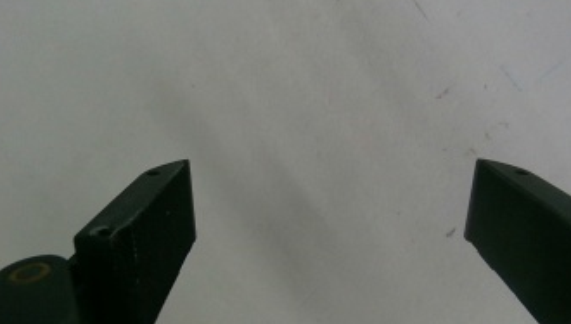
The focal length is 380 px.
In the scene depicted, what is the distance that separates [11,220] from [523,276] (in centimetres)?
18.0

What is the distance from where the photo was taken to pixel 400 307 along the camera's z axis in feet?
0.519

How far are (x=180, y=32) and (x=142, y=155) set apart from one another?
5.3cm

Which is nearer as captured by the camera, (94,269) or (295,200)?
(94,269)

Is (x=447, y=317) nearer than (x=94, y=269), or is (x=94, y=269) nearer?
(x=94, y=269)

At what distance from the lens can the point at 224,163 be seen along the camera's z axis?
0.512 ft

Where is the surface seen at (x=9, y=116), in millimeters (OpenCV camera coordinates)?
(-112, -18, 154)

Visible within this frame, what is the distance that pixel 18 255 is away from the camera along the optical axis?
155mm

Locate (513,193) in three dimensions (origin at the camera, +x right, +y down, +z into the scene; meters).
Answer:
(0.052, 0.007, 0.084)

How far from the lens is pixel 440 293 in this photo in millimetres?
159

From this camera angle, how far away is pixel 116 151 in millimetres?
155

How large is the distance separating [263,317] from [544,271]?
0.112 meters

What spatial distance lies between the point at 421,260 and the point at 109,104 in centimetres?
14.5

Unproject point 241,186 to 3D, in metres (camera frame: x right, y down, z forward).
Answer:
(-0.018, 0.010, 0.156)

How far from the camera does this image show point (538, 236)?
0.250 feet

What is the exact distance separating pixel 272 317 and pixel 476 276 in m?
0.089

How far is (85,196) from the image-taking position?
6.12 inches

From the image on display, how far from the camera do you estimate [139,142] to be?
15.5 cm

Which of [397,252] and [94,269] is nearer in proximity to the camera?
[94,269]

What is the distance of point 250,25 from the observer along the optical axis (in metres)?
0.155

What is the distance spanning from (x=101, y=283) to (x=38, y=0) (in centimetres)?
14.0
